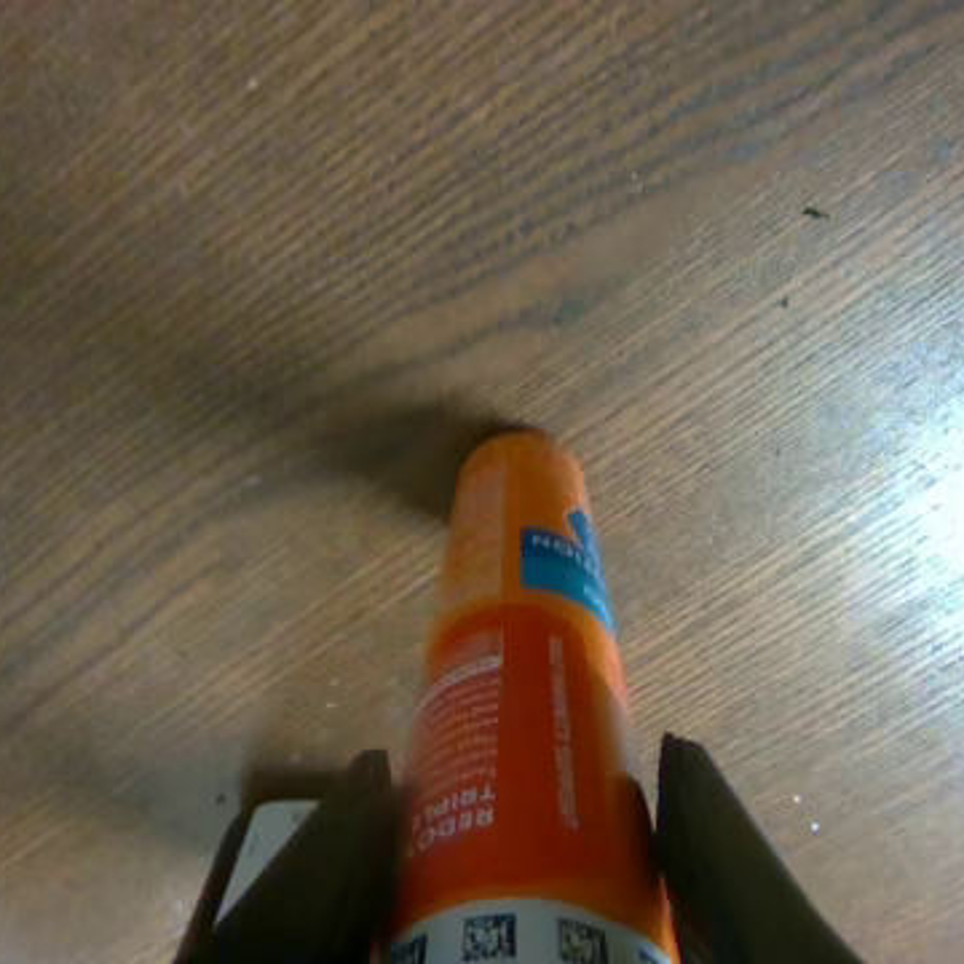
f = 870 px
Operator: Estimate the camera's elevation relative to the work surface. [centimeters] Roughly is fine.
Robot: Roughly 18 cm.
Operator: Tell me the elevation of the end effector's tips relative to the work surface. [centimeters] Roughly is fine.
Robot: Roughly 10 cm.
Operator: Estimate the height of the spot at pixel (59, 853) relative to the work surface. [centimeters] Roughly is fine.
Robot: Roughly 0 cm.
